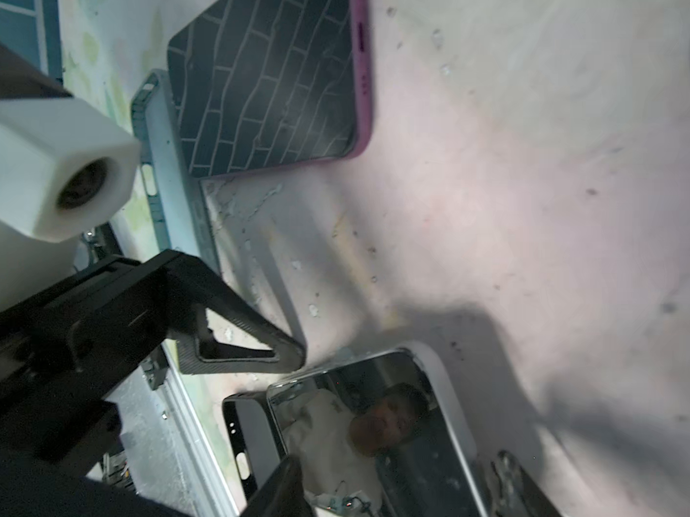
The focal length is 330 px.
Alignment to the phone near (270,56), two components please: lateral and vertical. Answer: left 0.047 m / up 0.104 m
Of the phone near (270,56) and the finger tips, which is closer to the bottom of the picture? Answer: the finger tips
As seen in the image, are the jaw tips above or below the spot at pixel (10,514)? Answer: above
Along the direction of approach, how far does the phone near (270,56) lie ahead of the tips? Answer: ~0.098 m
